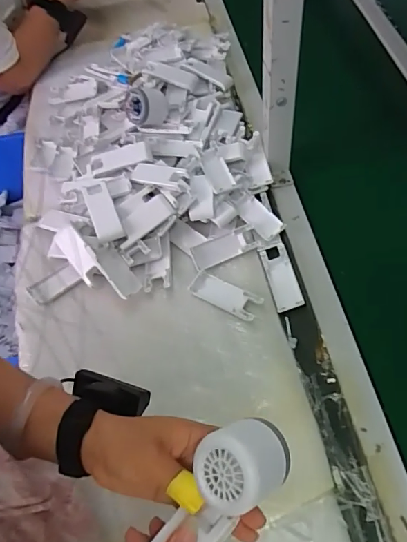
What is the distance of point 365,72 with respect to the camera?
40.25 inches

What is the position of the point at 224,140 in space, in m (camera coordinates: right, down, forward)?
(0.038, -0.225, 0.743)

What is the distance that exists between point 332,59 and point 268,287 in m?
0.791

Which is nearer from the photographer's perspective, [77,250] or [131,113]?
[77,250]

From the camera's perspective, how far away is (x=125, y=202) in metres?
0.664

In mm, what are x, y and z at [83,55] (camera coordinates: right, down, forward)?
(-245, -446, 919)

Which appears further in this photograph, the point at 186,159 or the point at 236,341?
the point at 186,159

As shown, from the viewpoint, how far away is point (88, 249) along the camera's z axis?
65.6cm

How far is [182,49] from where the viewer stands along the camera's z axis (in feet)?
2.862

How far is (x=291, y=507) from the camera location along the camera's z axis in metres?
0.471

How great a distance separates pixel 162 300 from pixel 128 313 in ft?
0.169

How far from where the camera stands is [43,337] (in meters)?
0.624

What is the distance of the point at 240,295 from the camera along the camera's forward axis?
1.992 ft

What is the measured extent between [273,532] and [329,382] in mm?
186

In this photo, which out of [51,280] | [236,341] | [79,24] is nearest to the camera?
[236,341]

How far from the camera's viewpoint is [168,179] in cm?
66.2

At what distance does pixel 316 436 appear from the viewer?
50.8 centimetres

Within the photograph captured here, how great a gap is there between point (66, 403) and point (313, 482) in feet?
0.964

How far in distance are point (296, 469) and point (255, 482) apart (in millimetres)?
228

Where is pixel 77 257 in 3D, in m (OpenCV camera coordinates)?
(-0.185, -0.020, 0.660)

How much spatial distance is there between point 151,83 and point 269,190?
0.301 m

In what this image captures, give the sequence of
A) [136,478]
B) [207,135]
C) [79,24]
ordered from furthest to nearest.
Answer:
[79,24] > [207,135] > [136,478]

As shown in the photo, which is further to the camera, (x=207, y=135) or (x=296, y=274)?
(x=207, y=135)
